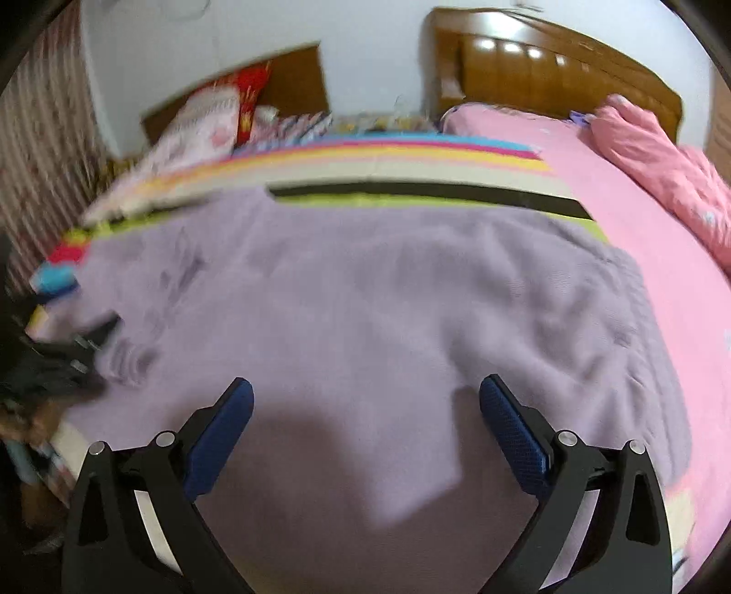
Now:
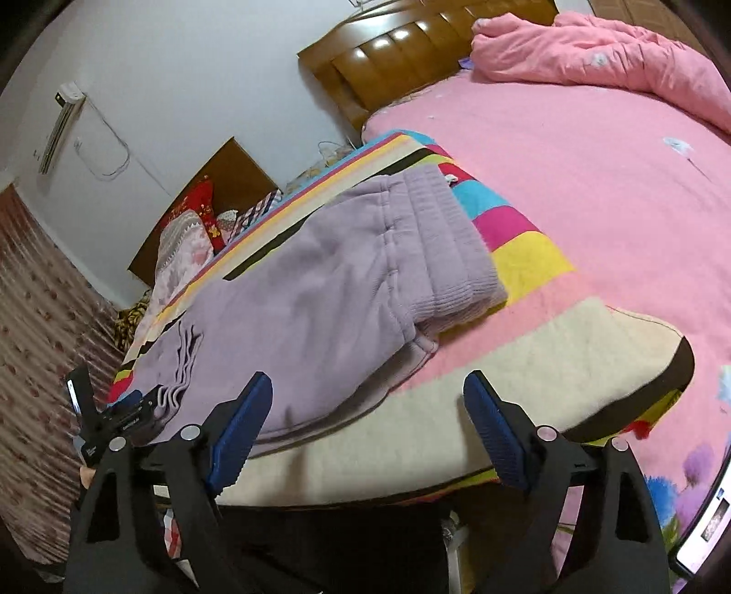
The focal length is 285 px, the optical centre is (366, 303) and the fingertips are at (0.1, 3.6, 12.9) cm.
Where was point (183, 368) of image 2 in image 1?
[162, 310]
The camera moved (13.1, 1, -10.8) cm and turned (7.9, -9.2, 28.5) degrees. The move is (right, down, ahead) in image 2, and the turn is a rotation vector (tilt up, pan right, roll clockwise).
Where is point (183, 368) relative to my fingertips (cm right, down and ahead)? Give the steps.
Same point in image 1: (162, 310)
Lens distortion: too large to triangulate
Depth ≈ 27.8 cm
Right of the camera ≈ -21.7 cm
Down from the camera ≈ 7.8 cm
Offset = (right, down, depth) - fingertips = (-21.7, 7.8, 27.8) - (0.1, 3.6, 12.9) = (-21.8, 4.2, 14.9) cm
Between the fingers? no
